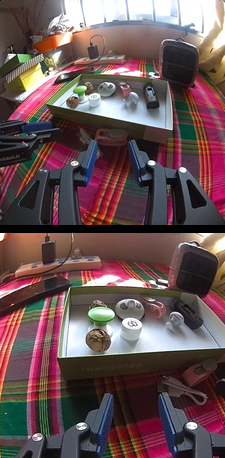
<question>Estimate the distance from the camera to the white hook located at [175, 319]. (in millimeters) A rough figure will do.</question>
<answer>217 millimetres</answer>
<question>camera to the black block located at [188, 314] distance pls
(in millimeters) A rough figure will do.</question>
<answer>231 millimetres</answer>
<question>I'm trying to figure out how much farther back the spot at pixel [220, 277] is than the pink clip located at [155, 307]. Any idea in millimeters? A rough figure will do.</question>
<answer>297 millimetres</answer>
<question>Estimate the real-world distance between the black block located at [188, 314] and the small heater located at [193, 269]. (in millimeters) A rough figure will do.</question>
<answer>143 millimetres</answer>
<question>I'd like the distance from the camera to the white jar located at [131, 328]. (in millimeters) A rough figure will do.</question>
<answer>186 millimetres</answer>
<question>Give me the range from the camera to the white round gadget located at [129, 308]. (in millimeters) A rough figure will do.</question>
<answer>221 millimetres</answer>
